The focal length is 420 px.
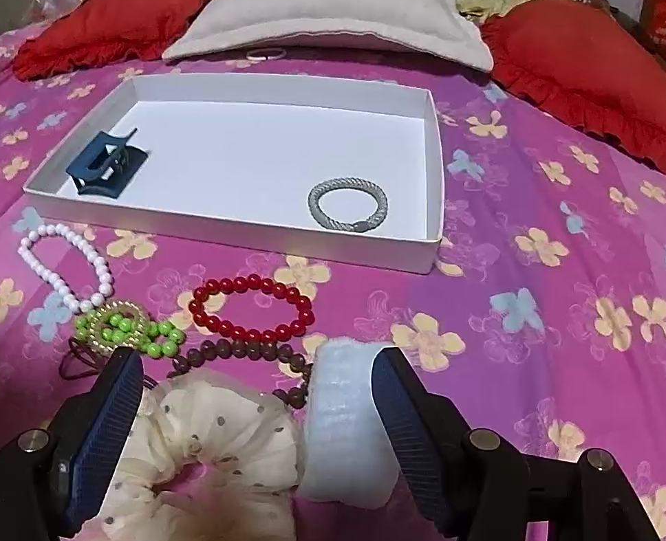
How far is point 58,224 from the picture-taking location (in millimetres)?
304

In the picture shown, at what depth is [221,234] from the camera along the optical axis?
0.283 m

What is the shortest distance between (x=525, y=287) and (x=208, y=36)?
18.80 inches

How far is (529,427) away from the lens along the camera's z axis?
211 mm

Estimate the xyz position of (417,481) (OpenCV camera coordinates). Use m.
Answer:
(0.021, 0.047, 0.086)

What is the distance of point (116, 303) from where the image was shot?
0.241m

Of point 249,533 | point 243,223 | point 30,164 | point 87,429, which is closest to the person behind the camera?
point 87,429

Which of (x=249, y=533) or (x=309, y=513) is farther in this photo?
(x=309, y=513)

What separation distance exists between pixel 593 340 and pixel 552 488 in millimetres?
222

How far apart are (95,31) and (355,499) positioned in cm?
68.1

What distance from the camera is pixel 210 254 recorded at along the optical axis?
0.289 metres

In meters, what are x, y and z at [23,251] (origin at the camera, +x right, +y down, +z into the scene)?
(-0.246, -0.012, 0.274)

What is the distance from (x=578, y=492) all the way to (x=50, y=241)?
0.365 meters

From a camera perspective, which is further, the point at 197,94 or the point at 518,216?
the point at 197,94

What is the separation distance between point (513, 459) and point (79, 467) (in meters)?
0.087

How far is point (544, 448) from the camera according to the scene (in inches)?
7.77

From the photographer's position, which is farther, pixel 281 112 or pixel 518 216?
pixel 281 112

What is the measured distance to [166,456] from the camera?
171 millimetres

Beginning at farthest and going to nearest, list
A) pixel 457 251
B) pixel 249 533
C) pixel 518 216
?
1. pixel 518 216
2. pixel 457 251
3. pixel 249 533

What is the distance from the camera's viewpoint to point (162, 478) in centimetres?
16.8

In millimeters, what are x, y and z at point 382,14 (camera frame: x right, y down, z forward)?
(73, -303, 443)

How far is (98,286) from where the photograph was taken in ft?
0.871

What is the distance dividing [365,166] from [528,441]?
24.9cm
